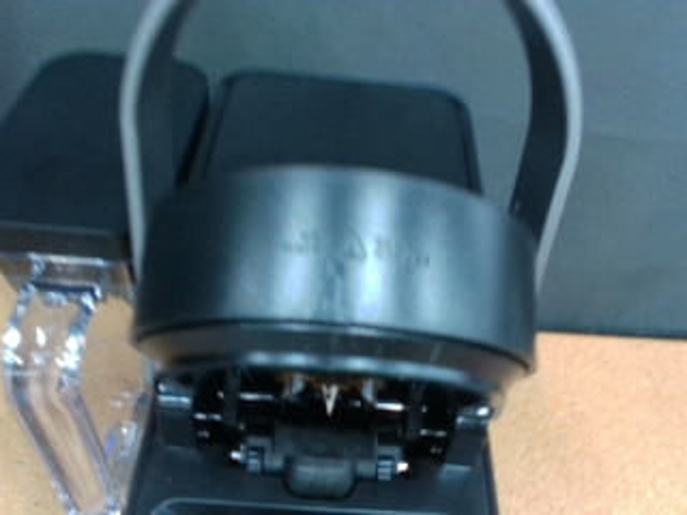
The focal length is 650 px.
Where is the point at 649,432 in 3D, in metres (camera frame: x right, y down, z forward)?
(0.251, 0.149, 0.564)

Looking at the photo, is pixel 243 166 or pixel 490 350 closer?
pixel 490 350

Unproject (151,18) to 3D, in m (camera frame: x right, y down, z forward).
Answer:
(-0.048, -0.056, 0.156)

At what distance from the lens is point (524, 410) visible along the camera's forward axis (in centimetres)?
56.5

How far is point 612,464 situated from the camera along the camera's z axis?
1.770 feet

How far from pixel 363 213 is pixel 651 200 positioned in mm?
489

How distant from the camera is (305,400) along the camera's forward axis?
21.5cm

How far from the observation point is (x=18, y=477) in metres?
0.480

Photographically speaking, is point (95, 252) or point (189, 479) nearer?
point (189, 479)

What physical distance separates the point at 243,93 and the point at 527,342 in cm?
19.9

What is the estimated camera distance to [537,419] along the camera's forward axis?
561 millimetres

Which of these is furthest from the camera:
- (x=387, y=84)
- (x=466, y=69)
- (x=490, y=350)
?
(x=466, y=69)

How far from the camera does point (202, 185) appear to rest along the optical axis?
0.482 feet

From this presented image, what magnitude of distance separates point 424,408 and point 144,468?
0.320 feet

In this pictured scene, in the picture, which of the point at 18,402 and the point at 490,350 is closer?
the point at 490,350

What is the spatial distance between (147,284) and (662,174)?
0.494m

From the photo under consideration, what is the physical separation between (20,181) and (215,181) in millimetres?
142

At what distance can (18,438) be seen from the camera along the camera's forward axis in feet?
1.644

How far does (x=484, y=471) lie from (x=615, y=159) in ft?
1.235

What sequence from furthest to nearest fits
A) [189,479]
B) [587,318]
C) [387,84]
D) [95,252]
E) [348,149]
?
[587,318]
[387,84]
[348,149]
[95,252]
[189,479]

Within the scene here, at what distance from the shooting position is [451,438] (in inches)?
8.63

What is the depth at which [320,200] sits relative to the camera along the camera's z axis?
136 mm

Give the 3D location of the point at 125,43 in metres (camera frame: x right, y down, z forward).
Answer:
(-0.156, -0.146, 0.453)
